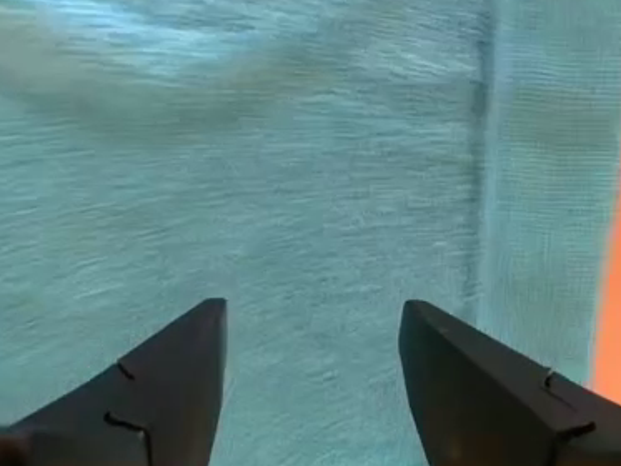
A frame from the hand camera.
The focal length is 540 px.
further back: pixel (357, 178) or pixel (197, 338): pixel (357, 178)
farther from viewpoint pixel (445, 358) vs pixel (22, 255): pixel (22, 255)
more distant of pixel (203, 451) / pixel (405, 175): pixel (405, 175)
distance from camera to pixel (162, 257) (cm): 16.9
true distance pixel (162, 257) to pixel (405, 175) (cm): 8.3
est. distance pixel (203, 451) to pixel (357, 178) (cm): 11.2
